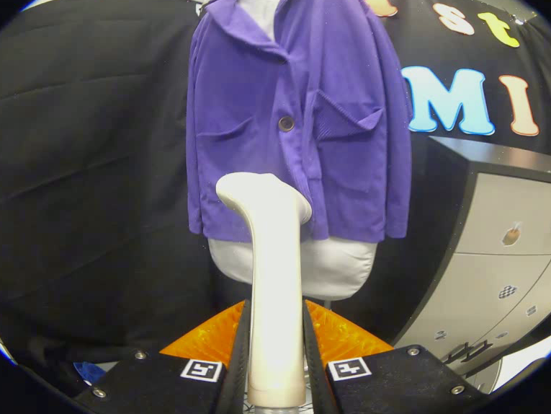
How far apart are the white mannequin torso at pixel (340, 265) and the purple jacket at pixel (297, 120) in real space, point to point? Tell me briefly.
About 0.262 m.
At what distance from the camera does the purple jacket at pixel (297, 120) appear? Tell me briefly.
The depth is 0.306 m.
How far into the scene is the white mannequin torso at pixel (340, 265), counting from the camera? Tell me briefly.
That's 0.360 m.
